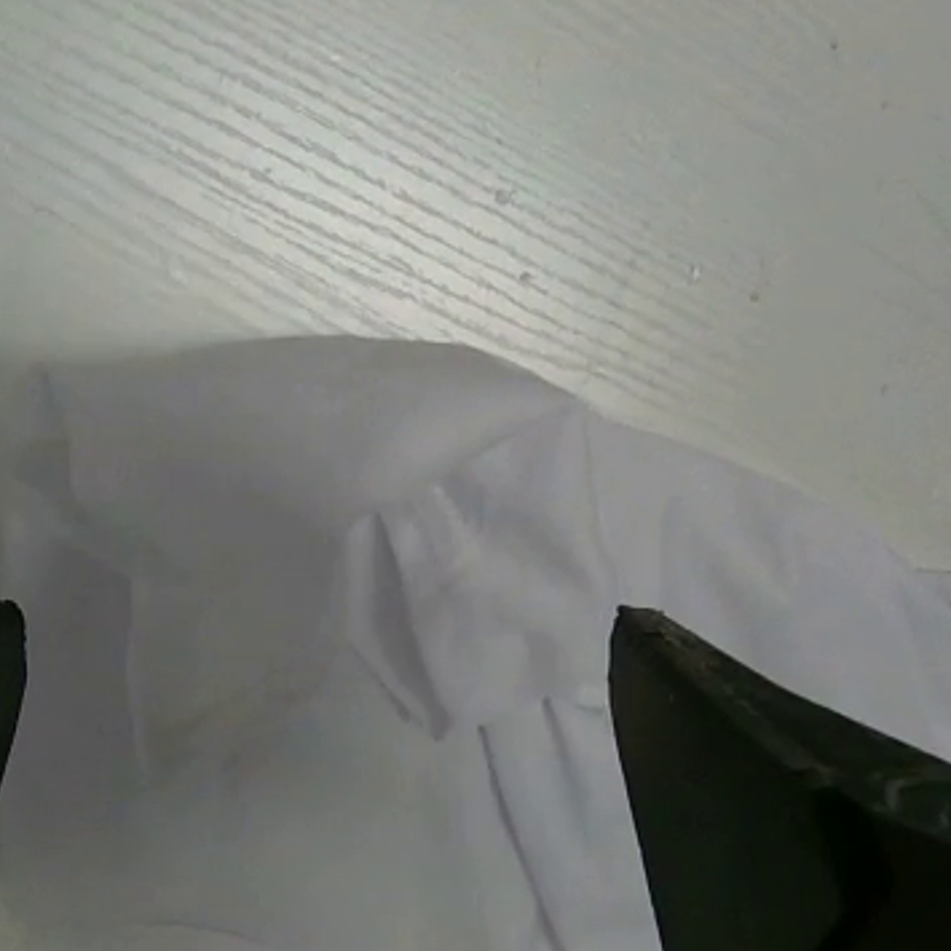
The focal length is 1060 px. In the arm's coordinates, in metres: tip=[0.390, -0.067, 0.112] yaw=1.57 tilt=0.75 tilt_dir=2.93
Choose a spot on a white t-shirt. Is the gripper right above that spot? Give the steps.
White t-shirt: at (320, 574)
Going straight down, the gripper lands at: (248, 518)
Offset right in the image: about 0.017 m
Offset up in the image: about -0.014 m
Image right, in the arm's axes = (cos(yaw), sin(yaw)) = (cos(1.57), sin(1.57)) = (0.001, 1.000)
Image up, in the arm's axes = (-sin(yaw), cos(yaw)) = (-1.000, 0.001)
Move = offset right * image right + offset up * image up = 0.017 * (0.001, 1.000) + (-0.014) * (-1.000, 0.001) = (0.014, 0.017) m
Goal = tip + move = (0.390, -0.067) + (0.014, 0.017) = (0.404, -0.050) m
Length of the move = sqrt(0.014^2 + 0.017^2) = 0.022 m
Lined up (within 0.02 m)? 0.022 >= 0.02, so no
